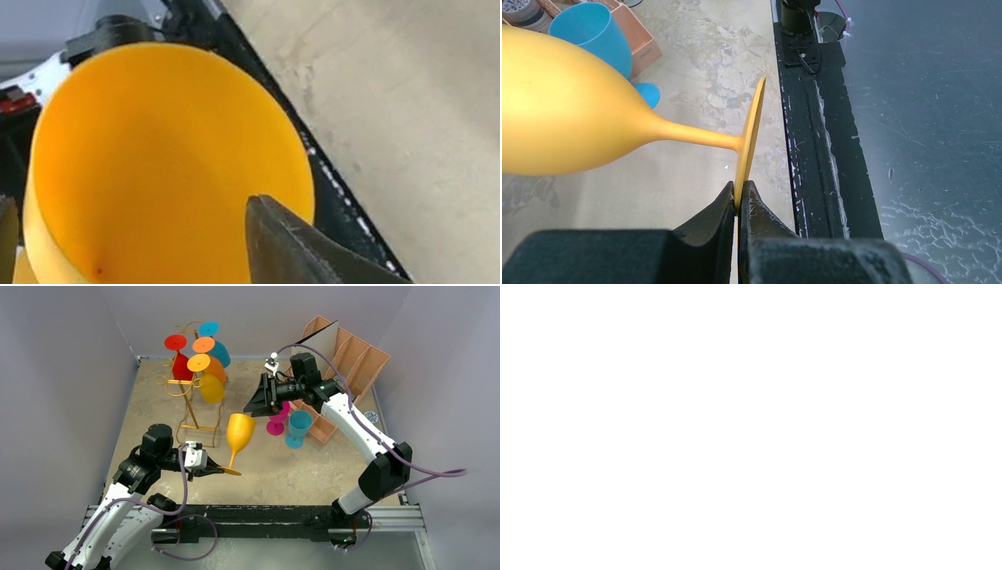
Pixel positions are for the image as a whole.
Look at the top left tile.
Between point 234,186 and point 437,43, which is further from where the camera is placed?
point 437,43

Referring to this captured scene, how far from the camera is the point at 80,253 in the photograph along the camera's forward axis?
16.6cm

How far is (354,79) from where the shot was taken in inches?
19.08

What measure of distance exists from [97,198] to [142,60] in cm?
4.2

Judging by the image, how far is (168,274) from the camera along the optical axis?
0.170 m

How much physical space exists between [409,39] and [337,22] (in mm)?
67

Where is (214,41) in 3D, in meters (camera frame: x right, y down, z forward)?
(-0.036, -0.097, 0.604)

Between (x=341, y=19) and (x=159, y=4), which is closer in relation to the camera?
(x=341, y=19)

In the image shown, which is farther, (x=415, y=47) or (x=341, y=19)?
(x=341, y=19)

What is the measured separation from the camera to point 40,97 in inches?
20.20

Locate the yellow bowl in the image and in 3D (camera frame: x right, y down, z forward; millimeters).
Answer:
[164, 171], at (-26, 9, 181)

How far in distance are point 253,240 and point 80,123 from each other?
0.063 meters

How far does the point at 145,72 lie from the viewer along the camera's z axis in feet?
0.588

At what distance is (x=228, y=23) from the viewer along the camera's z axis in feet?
1.957

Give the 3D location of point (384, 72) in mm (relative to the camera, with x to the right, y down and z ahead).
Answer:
(92, -49, 463)

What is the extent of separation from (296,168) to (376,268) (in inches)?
3.39

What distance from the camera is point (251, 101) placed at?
18.6cm

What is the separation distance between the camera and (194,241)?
0.576 ft
